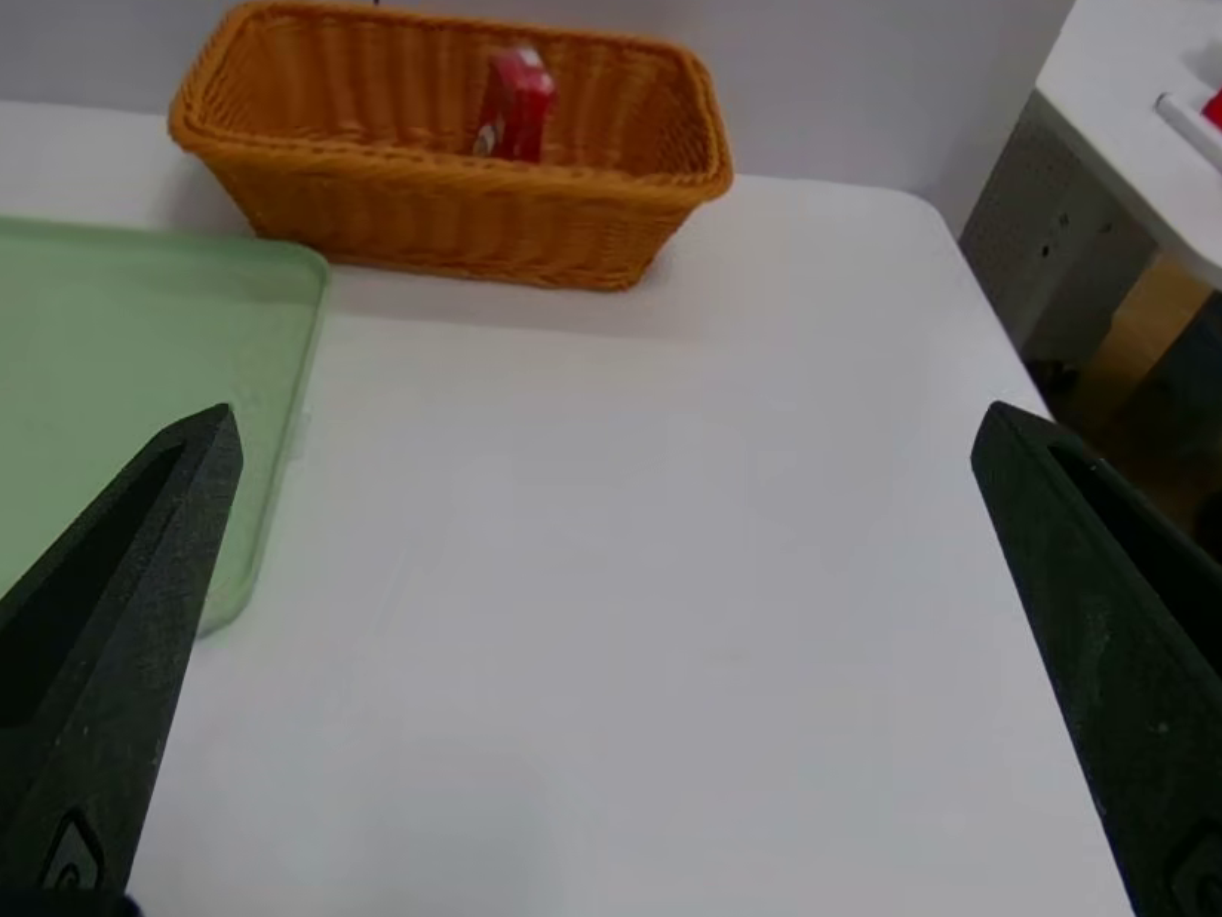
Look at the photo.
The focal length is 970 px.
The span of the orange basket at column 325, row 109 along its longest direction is 0.283 m.
